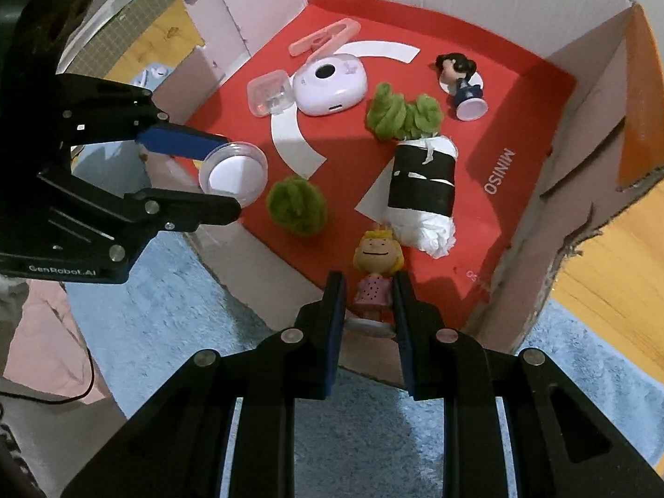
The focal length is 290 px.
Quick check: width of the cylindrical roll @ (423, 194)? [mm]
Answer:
34 millimetres
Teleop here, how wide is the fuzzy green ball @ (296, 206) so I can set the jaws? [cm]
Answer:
3.4 centimetres
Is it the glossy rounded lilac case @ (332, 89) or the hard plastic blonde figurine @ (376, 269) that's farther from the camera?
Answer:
The glossy rounded lilac case
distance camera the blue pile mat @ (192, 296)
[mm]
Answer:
160 millimetres
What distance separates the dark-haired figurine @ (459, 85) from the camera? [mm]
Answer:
164 millimetres
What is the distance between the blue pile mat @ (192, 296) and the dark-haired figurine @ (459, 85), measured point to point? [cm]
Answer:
22.1 centimetres
